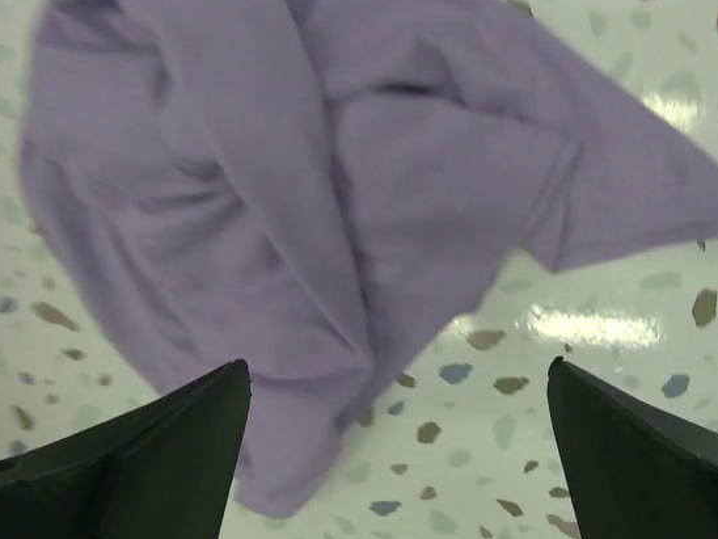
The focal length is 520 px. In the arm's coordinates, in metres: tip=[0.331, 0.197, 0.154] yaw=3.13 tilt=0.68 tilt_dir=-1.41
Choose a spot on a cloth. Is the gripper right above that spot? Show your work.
Cloth: at (279, 177)
Going straight down, the gripper lands at: (432, 296)
Offset right in the image: about -0.061 m
Offset up in the image: about 0.058 m
Image right, in the arm's axes = (cos(yaw), sin(yaw)) = (cos(3.13), sin(3.13)) = (-1.000, 0.012)
Image up, in the arm's axes = (-sin(yaw), cos(yaw)) = (-0.012, -1.000)
Move = offset right * image right + offset up * image up = -0.061 * (-1.000, 0.012) + 0.058 * (-0.012, -1.000) = (0.060, -0.059) m
New position = tip + move = (0.331, 0.197) + (0.060, -0.059) = (0.391, 0.138) m
Length of the move = sqrt(0.060^2 + (-0.059)^2) = 0.084 m
Lined up (within 0.02 m)? 0.084 >= 0.02, so no
